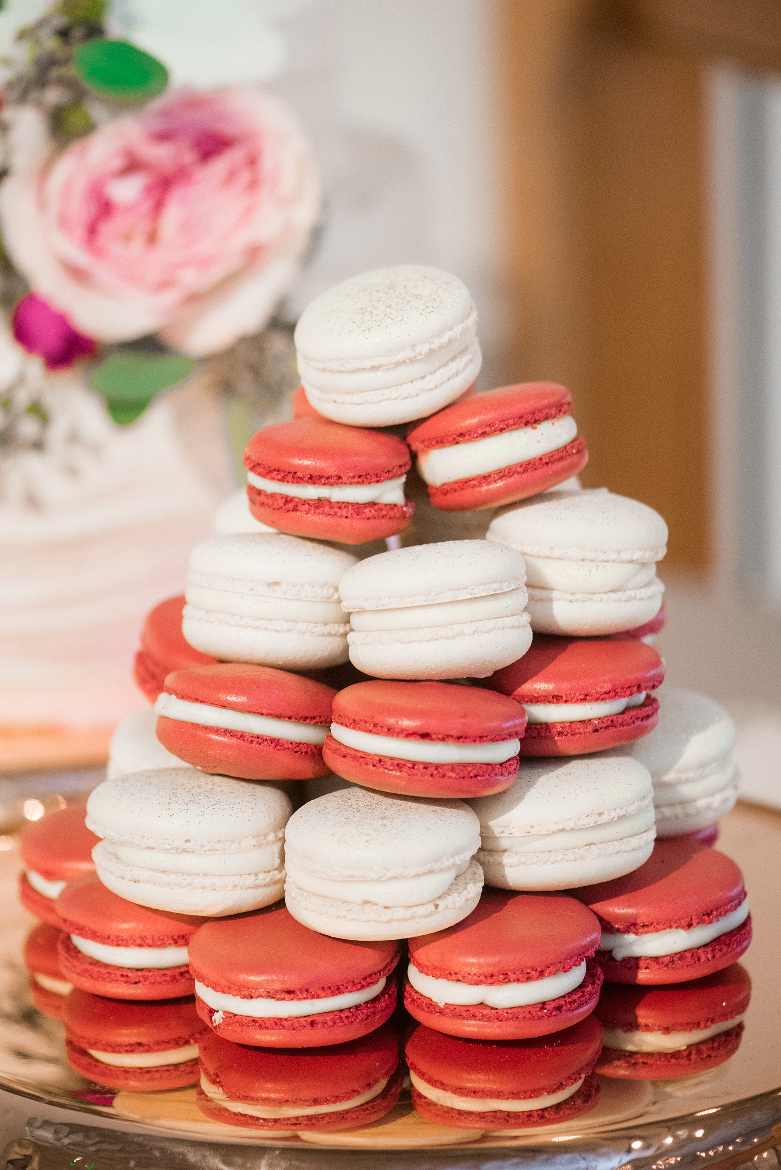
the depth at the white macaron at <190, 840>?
42.5 cm
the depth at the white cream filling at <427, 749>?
40.9 cm
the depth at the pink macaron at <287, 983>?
40.4 cm
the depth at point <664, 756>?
46.8 cm
